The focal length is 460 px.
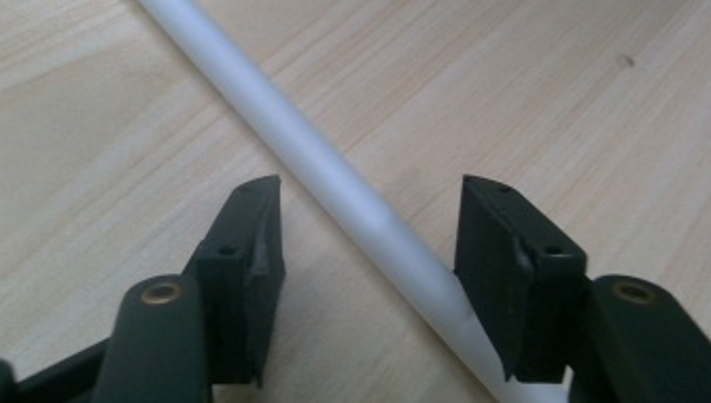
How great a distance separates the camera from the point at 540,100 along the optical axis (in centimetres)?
14.7

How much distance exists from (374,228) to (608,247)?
6.7cm

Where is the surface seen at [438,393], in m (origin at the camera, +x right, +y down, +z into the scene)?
(0.019, 0.044, 0.108)

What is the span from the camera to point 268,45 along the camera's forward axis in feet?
0.446

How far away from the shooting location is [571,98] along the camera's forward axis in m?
0.150

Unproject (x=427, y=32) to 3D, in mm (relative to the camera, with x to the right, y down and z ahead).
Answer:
(23, -55, 150)

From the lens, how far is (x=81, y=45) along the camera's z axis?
12.4 cm

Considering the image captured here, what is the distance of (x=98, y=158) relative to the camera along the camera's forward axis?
11.3cm

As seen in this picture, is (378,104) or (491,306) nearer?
(491,306)

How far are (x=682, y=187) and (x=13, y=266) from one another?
0.182 metres

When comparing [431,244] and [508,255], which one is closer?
[508,255]

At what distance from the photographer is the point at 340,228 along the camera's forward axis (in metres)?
0.118

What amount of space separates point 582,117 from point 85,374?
147 millimetres

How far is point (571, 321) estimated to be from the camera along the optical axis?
0.073 m

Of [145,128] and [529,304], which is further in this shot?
[145,128]

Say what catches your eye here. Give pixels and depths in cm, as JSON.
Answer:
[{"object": "white tube", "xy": [302, 147], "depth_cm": 12.1}, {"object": "table", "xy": [37, 90], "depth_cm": 11.7}]

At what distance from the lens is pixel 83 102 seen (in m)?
0.118

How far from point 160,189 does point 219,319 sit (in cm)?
5.6
